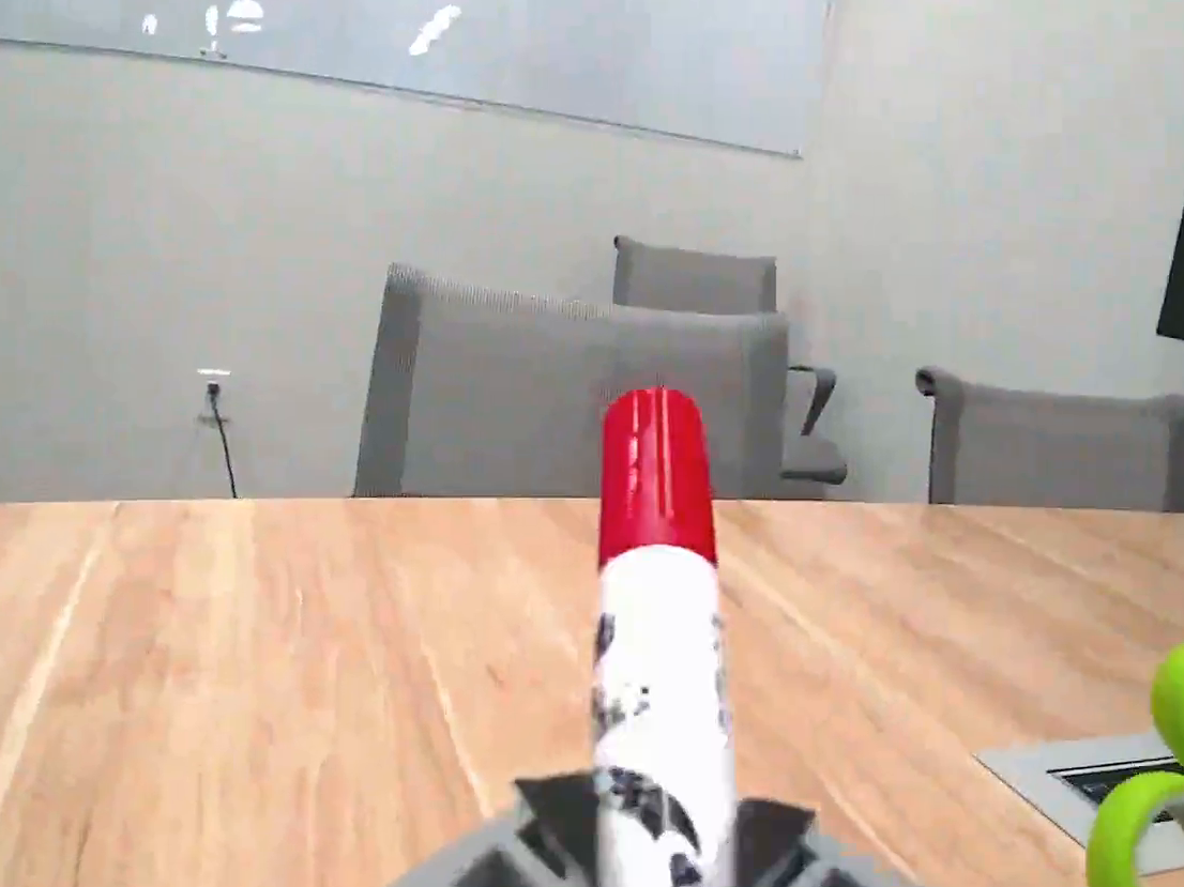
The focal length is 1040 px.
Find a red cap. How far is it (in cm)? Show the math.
Pixel: (651, 437)
Edge pixels: (602, 477), (709, 474)
Apparent span = √((709 − 602)² + (477 − 474)²) = 107 px
Physical span ≈ 1.7 cm
Distance from the camera = focal length × physical span ÷ apparent span = 1040 × 1.7 ÷ 107 = 16.5 cm
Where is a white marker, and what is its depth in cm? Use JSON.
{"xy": [661, 731], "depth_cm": 11.5}
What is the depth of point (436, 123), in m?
2.389
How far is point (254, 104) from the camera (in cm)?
224.0
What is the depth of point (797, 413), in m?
2.639
